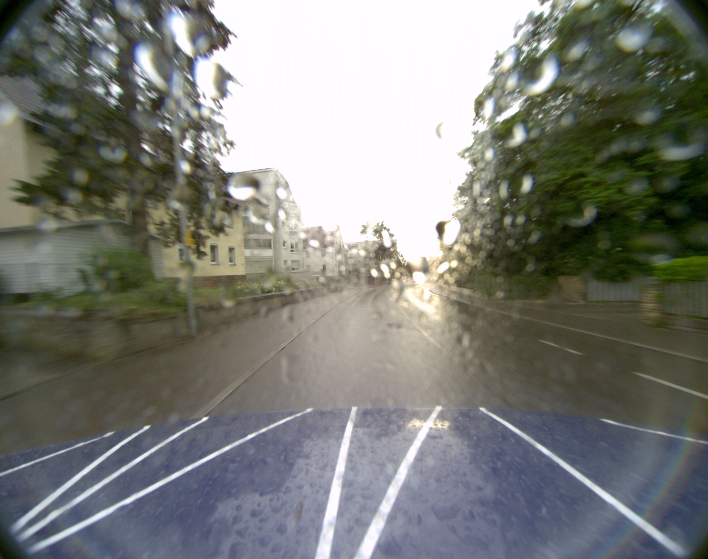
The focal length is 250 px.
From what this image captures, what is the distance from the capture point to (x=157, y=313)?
5.61m

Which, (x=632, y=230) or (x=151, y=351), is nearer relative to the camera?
(x=151, y=351)

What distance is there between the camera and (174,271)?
1419 centimetres

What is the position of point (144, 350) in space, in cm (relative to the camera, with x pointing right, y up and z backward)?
(-434, -141, -513)

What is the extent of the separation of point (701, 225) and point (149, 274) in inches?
842

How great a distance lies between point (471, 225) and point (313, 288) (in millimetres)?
13145

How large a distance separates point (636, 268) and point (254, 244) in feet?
109

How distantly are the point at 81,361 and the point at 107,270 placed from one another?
7.30 feet

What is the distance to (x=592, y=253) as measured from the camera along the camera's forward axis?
36.2 ft

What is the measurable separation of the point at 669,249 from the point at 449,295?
11.6 m

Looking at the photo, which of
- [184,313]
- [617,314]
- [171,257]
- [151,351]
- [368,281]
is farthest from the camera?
[368,281]

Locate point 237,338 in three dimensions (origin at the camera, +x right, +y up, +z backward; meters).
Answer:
(-3.30, -1.57, -6.95)

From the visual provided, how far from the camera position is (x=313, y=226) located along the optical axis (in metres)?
59.0

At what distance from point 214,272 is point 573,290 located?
21048mm

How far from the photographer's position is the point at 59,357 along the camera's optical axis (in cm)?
462

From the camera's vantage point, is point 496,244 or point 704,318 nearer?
point 704,318

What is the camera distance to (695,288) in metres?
5.58

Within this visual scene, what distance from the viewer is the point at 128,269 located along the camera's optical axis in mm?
5970

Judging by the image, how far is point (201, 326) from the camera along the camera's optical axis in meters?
6.92

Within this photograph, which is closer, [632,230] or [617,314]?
[617,314]

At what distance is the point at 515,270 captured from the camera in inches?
603

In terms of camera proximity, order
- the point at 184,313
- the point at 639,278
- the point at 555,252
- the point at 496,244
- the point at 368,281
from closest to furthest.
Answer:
the point at 184,313 → the point at 639,278 → the point at 555,252 → the point at 496,244 → the point at 368,281

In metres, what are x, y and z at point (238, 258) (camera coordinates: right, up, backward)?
(-9.40, 1.86, -19.93)
